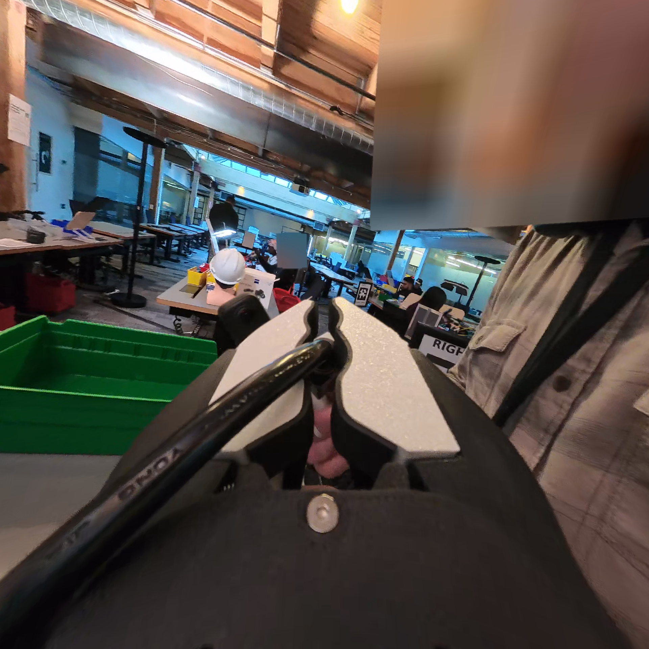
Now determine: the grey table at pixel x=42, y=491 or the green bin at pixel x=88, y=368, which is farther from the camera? the green bin
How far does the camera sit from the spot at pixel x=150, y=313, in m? 3.339 meters
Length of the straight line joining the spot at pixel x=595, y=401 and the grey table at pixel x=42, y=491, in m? 0.526 meters
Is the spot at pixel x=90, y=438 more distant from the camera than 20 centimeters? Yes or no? yes
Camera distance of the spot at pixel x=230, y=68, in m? 2.921 meters
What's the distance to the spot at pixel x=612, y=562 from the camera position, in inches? 5.9 inches
